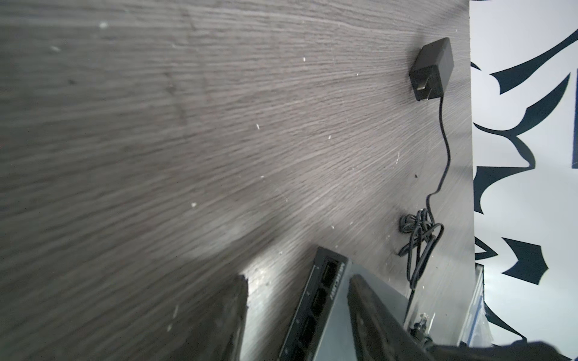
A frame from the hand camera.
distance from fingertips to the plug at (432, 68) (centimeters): 22
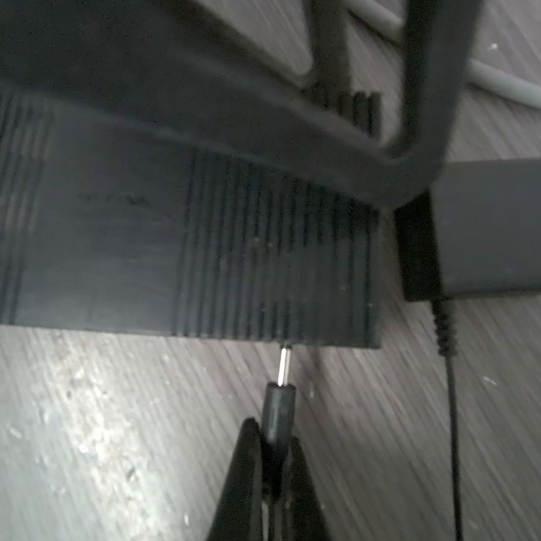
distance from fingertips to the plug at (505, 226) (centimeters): 8
